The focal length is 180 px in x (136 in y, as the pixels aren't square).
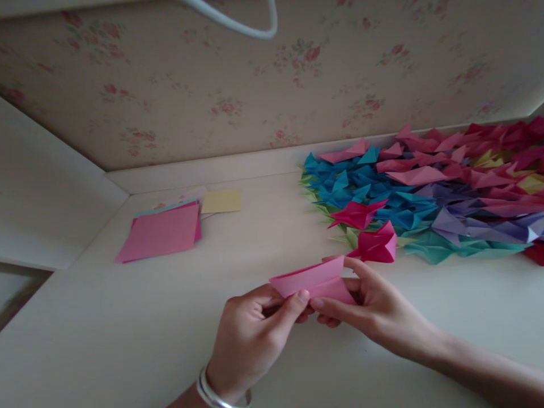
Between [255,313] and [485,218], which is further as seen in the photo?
[485,218]

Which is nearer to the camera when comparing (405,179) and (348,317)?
(348,317)

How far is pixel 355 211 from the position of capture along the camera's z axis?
0.30 m

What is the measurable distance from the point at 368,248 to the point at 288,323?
0.17 meters

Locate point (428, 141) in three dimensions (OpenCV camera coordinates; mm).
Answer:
(380, -199, 392)

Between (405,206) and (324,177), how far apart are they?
18.2 centimetres

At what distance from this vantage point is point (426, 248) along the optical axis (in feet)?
0.85

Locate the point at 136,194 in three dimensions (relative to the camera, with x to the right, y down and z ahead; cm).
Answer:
(-42.7, -4.2, 59.8)

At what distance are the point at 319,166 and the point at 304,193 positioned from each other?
0.10 metres

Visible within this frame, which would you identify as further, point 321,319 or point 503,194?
point 503,194

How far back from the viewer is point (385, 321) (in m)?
0.16

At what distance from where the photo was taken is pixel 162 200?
1.767 feet

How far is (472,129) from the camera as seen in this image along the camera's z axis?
395 millimetres

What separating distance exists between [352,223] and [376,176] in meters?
0.18

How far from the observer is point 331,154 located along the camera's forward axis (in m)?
0.42

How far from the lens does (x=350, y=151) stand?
40.1 centimetres

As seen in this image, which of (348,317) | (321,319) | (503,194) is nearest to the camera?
(348,317)

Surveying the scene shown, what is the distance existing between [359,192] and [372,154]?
0.16 m

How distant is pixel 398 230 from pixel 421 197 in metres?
0.09

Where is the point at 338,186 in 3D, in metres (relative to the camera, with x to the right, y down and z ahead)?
(0.147, -0.052, 0.368)

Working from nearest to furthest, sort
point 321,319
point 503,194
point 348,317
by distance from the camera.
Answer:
point 348,317
point 321,319
point 503,194

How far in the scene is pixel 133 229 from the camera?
437 mm

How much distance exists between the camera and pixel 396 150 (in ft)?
1.31
